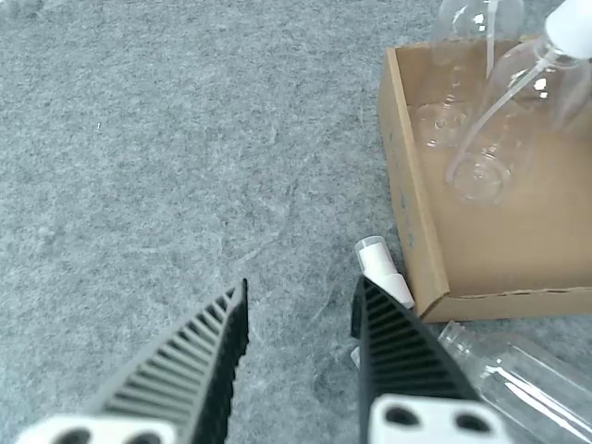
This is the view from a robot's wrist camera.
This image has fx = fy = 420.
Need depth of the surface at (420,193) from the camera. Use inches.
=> About 8.0 in.
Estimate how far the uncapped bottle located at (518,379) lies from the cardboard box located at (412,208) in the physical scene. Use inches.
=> About 3.9 in.
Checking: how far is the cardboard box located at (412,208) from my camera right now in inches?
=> About 8.4 in.
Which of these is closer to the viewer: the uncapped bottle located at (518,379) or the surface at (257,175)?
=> The uncapped bottle located at (518,379).
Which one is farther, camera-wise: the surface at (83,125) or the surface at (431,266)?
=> The surface at (83,125).
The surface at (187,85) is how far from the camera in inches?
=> About 12.4 in.
